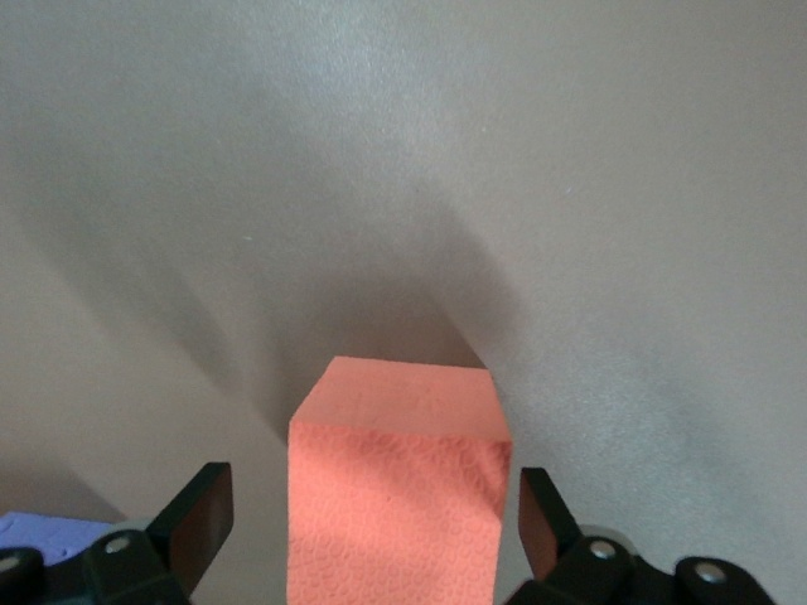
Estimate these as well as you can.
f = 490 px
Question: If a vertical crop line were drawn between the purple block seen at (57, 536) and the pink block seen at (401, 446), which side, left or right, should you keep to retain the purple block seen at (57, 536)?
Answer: Left.

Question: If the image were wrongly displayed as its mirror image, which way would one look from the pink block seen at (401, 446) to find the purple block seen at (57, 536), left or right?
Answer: Right.

